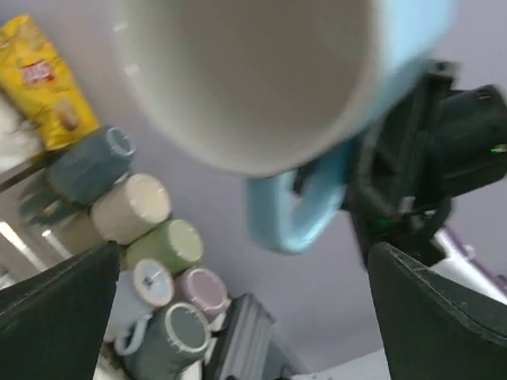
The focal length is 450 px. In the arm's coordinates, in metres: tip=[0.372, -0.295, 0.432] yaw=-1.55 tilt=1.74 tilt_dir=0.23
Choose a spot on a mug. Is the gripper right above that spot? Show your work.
Mug: at (258, 30)
Where the gripper would land: (241, 249)
Gap right in the image ~ -0.041 m (measured in the arm's xy plane; from this camera angle, the point appears right of the landing spot)
Gap up in the image ~ 0.057 m
Image right, in the arm's axes = (cos(yaw), sin(yaw)) = (cos(-1.55), sin(-1.55)) = (0.021, -1.000)
Image up, in the arm's axes = (-sin(yaw), cos(yaw)) = (1.000, 0.021)
Move = gap right * image right + gap up * image up = -0.041 * (0.021, -1.000) + 0.057 * (1.000, 0.021) = (0.056, 0.042) m
Target = tip + move = (0.372, -0.295) + (0.056, 0.042) = (0.428, -0.253) m
Length of the move = sqrt(0.056**2 + 0.042**2) = 0.070 m
Lined up (within 0.02 m)? 0.070 >= 0.02, so no
